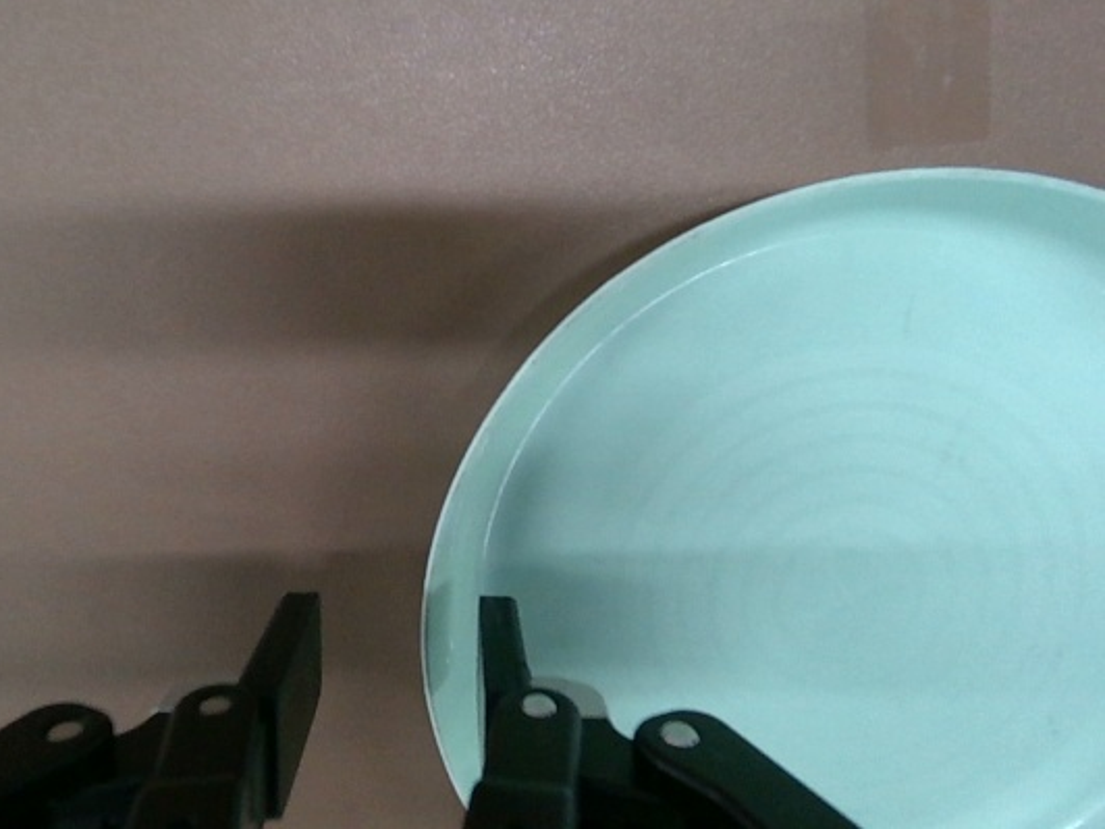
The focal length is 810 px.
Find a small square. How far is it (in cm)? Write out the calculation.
Position in the image: (927, 34)
Endpoints: (867, 64), (989, 64)
Size in pixels = 989 - 867 = 122 px
Real size ≈ 2.4 cm
Distance from the camera = focal length × real size / size in pixels = 810 × 2.4 / 122 = 15.9 cm
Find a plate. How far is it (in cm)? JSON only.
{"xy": [784, 495], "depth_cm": 17.3}
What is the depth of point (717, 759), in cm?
10.3
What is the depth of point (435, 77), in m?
0.159
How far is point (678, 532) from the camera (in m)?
0.175
